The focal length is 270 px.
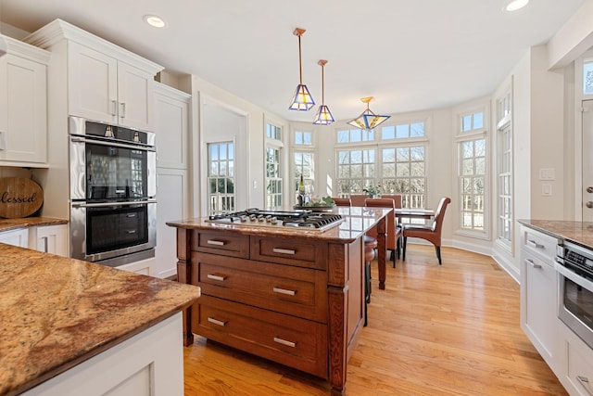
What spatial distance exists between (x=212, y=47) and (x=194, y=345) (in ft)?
9.39

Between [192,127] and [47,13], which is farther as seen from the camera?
[192,127]

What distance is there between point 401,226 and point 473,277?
3.70 ft

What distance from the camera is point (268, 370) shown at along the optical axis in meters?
1.72

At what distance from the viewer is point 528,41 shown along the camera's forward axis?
9.36 feet

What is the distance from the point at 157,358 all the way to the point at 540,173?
3.80 meters

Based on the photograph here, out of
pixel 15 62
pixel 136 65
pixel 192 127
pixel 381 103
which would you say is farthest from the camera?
pixel 381 103

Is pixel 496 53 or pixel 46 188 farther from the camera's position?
pixel 496 53

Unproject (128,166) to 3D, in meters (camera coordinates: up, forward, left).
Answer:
(0.30, 2.61, 1.61)

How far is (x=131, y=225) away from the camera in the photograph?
2.64 meters

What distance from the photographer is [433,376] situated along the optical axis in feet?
5.46

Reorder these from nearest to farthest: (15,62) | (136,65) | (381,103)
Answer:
(15,62), (136,65), (381,103)

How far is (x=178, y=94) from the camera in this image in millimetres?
3391

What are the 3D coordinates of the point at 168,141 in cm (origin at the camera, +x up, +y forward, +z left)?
(68, 330, 155)

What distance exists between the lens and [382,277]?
3049 millimetres

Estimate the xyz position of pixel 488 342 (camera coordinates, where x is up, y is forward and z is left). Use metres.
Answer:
(-1.07, 2.02, -1.42)

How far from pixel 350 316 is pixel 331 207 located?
4.19 ft

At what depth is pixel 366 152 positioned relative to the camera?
6.01m

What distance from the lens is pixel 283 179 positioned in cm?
606

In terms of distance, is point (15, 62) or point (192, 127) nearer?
point (15, 62)

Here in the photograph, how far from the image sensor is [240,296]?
175 centimetres

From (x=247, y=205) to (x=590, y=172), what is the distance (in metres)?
4.34

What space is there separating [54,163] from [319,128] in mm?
4944
